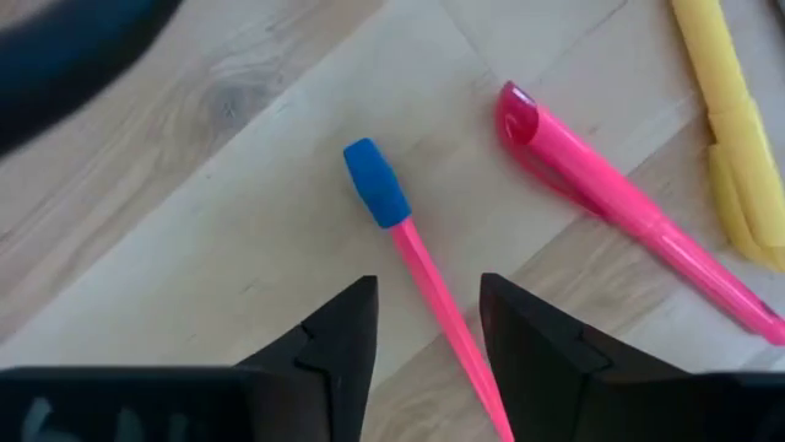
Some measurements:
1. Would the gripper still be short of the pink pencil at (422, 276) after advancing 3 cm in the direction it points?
No
